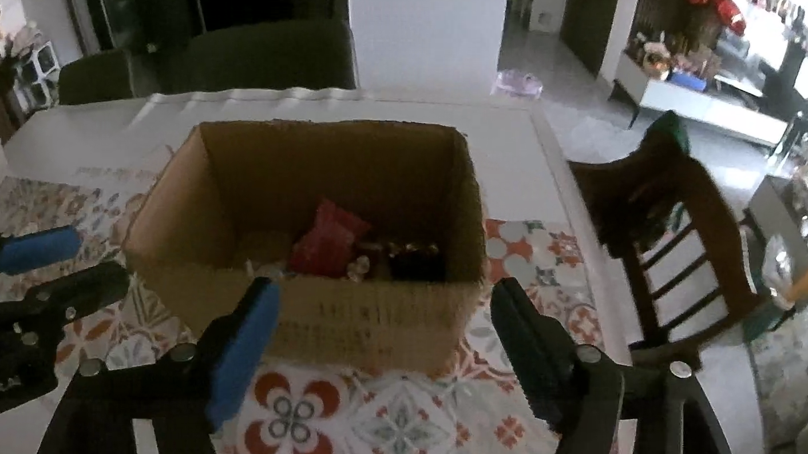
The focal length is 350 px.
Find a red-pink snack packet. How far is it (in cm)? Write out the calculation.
Pixel: (325, 241)
Endpoints: (306, 232), (353, 258)
Span in the image = √((353 - 306)² + (258 - 232)²) = 54 px
Real span ≈ 5.2 cm
Depth = focal length × real span / span in the image = 350 × 5.2 / 54 = 33.7 cm
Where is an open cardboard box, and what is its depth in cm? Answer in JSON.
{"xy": [369, 317], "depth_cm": 19.5}
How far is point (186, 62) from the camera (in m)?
0.64
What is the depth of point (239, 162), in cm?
30.6
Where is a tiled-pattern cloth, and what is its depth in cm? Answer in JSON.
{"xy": [396, 420], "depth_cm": 24.5}
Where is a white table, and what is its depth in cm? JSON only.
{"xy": [545, 157], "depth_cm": 48.4}
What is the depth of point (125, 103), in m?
0.66
